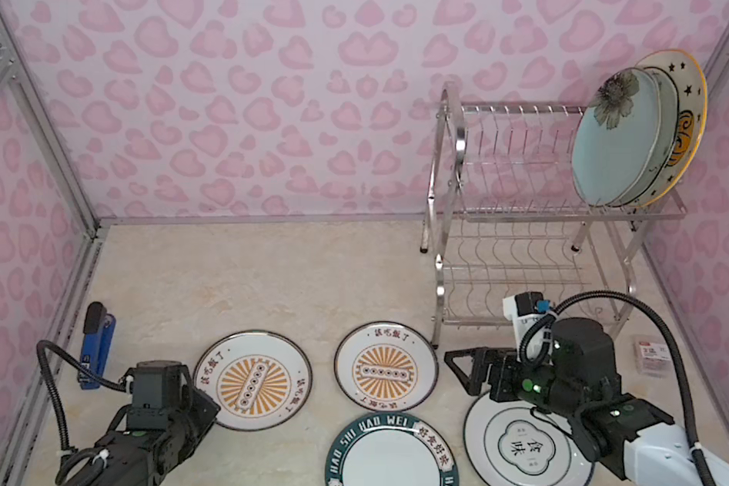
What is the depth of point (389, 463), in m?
0.885
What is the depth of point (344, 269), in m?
1.145
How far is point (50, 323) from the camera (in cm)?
112.6
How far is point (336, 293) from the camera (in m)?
1.112
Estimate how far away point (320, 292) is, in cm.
111.7
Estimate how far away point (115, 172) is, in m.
1.174
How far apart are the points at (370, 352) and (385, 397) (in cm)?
9.0
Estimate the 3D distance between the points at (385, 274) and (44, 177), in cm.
68.5
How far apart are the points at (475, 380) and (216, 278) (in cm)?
58.6
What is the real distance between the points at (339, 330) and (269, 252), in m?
0.249
